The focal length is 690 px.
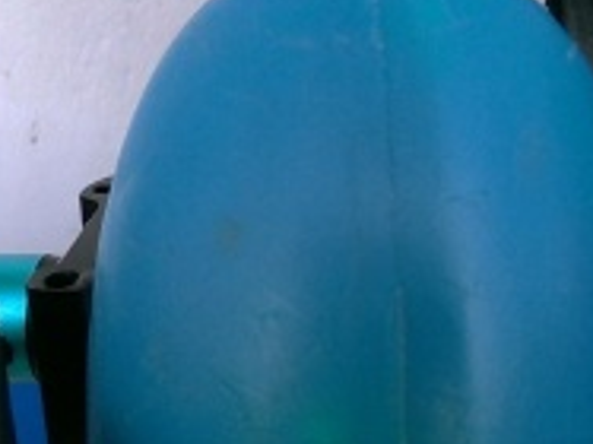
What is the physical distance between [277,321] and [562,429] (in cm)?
2.7

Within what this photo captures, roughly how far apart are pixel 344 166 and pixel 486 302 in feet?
0.06

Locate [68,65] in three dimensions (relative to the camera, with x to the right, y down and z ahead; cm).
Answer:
(-10.2, -7.0, 30.2)

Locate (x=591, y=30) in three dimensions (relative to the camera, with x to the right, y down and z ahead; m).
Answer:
(0.175, -0.114, 0.410)

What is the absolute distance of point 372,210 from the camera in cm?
6.5

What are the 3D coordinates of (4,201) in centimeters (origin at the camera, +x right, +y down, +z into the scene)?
(-13.9, -1.0, 32.3)

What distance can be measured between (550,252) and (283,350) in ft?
0.09

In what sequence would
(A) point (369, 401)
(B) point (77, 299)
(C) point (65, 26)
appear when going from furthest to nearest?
(C) point (65, 26) → (B) point (77, 299) → (A) point (369, 401)

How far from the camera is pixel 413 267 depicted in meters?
0.06

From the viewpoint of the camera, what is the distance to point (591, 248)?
6.8 cm

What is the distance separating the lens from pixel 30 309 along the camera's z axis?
8.3 centimetres

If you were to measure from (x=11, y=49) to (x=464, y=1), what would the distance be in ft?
0.88

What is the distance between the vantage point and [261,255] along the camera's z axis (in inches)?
2.56

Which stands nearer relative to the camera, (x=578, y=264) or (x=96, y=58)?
(x=578, y=264)

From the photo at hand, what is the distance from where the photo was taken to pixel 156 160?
72 millimetres

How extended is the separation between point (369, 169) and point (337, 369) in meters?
0.02

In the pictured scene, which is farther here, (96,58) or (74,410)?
(96,58)

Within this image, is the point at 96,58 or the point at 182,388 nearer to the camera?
the point at 182,388

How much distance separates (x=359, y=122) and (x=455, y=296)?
0.02 m

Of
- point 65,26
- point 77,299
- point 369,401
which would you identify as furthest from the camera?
point 65,26

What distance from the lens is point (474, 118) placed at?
6.8cm

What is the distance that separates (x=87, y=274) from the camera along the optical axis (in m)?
0.09

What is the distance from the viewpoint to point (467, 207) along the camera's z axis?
0.07m
